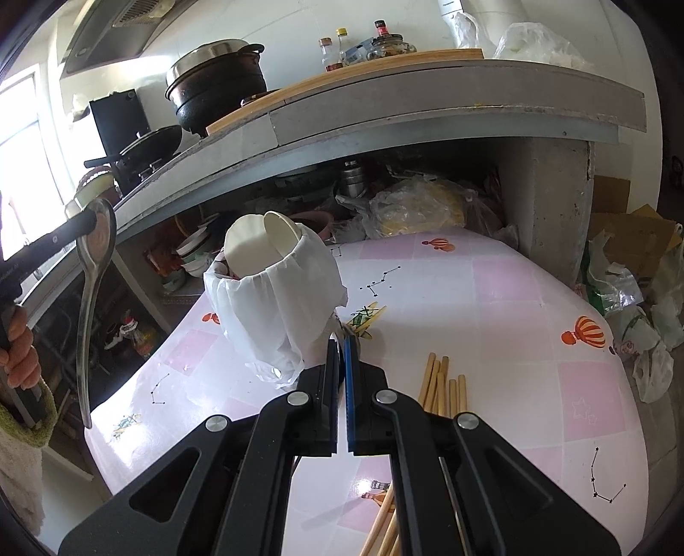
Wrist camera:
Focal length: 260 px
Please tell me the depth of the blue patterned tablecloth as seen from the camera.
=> I can't tell, because I don't see any blue patterned tablecloth.
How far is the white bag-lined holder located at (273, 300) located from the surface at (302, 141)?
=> Approx. 25.1cm
